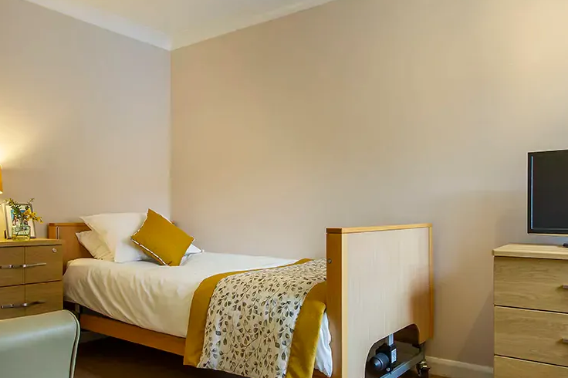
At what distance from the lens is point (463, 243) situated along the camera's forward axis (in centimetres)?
275

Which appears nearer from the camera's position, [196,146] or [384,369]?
[384,369]

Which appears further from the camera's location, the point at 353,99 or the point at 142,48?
the point at 142,48

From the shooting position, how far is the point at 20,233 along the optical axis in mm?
2946

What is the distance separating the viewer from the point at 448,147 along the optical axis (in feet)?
9.28

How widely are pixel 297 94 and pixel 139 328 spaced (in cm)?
194

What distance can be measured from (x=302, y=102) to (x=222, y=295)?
67.7 inches

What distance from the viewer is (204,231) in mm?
3958

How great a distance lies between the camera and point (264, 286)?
2.17m

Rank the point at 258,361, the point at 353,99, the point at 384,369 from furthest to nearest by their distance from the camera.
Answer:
the point at 353,99
the point at 384,369
the point at 258,361

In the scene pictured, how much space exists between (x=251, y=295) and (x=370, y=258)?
0.57 meters

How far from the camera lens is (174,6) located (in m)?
3.59

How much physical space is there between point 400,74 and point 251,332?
6.15 ft

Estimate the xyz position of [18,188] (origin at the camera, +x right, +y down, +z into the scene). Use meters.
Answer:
(-1.83, 0.00, 3.18)

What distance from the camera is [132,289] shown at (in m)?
2.65

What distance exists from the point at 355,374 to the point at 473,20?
2073mm

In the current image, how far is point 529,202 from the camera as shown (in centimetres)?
239

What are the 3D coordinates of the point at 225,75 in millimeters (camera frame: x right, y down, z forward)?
(-479, -925, 3884)

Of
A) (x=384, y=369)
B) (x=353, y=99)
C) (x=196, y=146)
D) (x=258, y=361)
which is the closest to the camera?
(x=258, y=361)

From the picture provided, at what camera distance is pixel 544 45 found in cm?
259

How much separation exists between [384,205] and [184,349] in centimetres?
151

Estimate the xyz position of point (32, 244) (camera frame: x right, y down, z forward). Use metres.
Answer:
(-1.52, 0.33, 2.77)

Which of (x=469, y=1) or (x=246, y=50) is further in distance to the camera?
(x=246, y=50)
